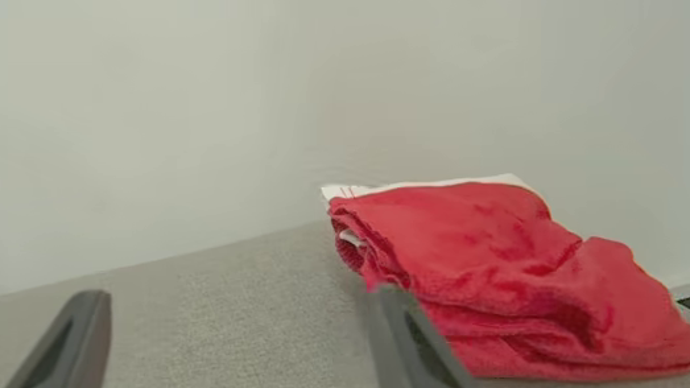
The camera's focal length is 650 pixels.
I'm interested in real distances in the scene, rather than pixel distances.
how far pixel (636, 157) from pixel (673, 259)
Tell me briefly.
Estimated: 17.0 cm.
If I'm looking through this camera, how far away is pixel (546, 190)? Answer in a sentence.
That's 76.5 cm.
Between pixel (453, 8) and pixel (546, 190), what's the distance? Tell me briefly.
Somewhere around 23.9 cm.
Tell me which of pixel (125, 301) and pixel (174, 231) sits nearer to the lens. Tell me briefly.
Pixel (125, 301).
